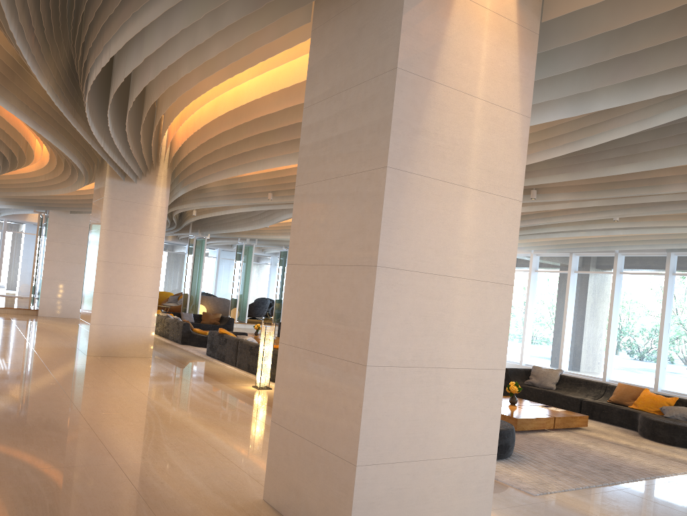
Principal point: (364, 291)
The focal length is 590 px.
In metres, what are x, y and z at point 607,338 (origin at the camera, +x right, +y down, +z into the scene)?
(6.25, 1.19, 15.28)

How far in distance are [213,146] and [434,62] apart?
247 inches

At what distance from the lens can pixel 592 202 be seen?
9499mm

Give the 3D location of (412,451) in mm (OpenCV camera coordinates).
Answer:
(324, 1056, 3946)

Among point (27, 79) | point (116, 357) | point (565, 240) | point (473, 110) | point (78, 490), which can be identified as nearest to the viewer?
point (473, 110)

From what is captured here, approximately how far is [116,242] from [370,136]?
9.38 metres

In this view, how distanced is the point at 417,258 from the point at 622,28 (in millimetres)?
2430

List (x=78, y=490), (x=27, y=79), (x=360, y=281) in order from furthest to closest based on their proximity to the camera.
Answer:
(x=27, y=79) > (x=78, y=490) > (x=360, y=281)

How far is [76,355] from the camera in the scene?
11.5 m

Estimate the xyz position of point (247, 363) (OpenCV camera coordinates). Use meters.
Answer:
(-2.28, 1.38, 11.60)

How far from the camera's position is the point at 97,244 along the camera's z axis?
38.6 feet

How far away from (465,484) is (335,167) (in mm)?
2434

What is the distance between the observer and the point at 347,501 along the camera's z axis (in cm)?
375

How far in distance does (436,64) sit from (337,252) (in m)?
1.40

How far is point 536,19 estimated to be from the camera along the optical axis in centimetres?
441

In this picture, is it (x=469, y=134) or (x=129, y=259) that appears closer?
(x=469, y=134)

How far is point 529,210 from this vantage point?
10.6 meters

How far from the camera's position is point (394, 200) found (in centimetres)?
376

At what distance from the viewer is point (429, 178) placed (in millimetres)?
3910

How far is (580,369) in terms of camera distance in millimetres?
16092

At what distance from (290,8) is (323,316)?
2344mm

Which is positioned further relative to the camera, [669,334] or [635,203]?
[669,334]

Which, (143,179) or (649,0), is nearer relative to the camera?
(649,0)
